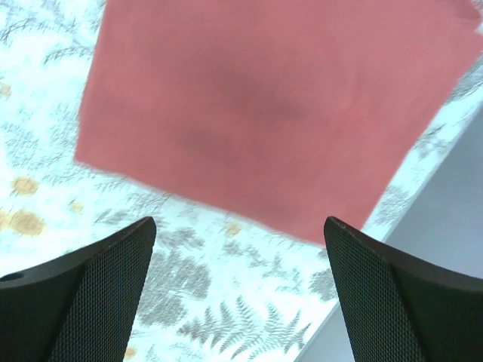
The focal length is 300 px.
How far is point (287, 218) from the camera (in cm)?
29.0
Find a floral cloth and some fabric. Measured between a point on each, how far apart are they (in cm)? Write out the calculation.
Floral cloth: pixel (237, 290), depth ≈ 32.1 cm
Fabric: pixel (274, 112), depth ≈ 24.9 cm
Gap in the image plane ≈ 17.8 cm
Depth gap = 32.1 - 24.9 = 7.2 cm
Straight-line distance = √(gap in the image plane² + depth gap²) = √(17.8² + 7.2²) = 19.2 cm
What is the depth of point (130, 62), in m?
0.23
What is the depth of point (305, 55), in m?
0.23
